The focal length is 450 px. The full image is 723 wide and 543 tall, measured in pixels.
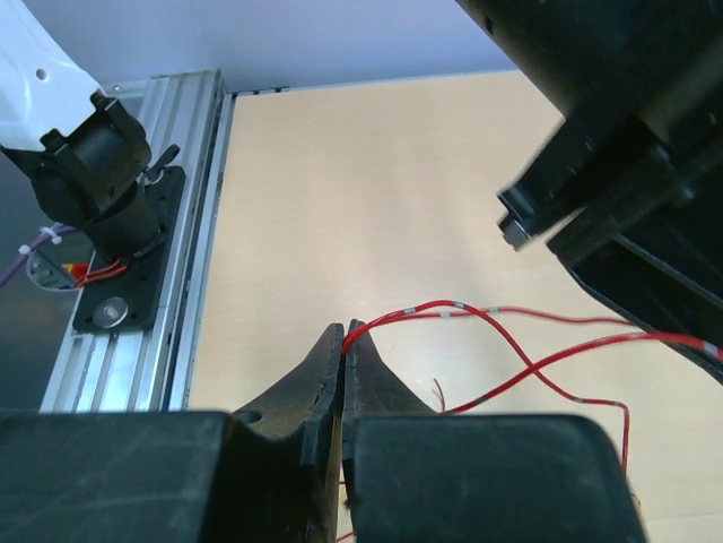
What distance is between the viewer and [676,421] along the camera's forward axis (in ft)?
1.03

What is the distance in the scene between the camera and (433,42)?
22.73 inches

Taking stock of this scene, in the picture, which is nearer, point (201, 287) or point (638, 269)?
point (638, 269)

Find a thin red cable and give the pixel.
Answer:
(453, 311)

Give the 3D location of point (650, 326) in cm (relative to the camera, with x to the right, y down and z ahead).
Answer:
(8.0, 1.4, 12.4)

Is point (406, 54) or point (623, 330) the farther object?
point (406, 54)

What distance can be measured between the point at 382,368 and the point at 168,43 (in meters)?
0.62

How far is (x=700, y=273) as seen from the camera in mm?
105

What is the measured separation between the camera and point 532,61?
10.7 centimetres

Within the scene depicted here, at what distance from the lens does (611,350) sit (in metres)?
0.35

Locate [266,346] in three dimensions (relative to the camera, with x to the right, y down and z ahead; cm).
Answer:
(-8.0, 5.9, 36.7)

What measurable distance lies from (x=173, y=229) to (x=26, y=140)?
155mm

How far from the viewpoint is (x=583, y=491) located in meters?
0.03

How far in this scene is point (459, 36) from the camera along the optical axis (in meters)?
0.57

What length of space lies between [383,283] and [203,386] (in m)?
0.17

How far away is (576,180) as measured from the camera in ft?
0.34

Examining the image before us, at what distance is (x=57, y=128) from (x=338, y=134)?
284mm

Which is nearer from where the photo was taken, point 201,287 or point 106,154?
point 106,154
